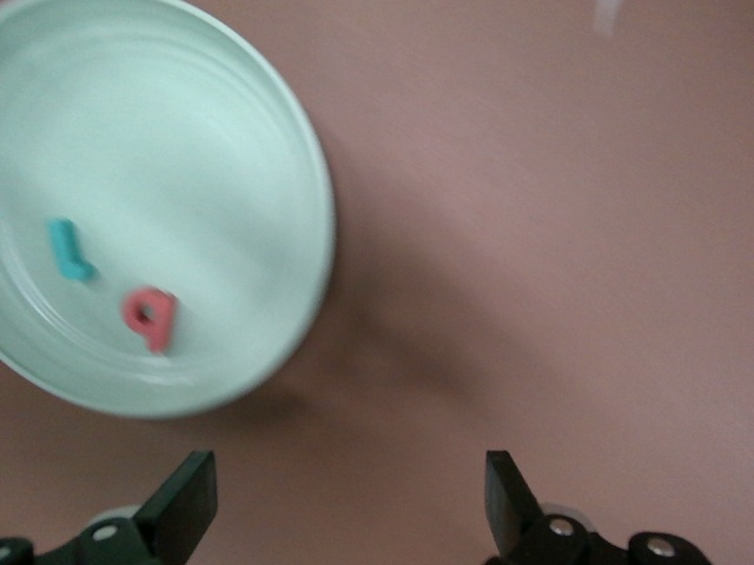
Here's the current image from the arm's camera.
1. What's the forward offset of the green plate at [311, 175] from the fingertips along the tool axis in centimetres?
roughly 5.5cm
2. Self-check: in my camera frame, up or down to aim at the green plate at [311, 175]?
up
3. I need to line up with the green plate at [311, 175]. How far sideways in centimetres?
2.1cm to the left
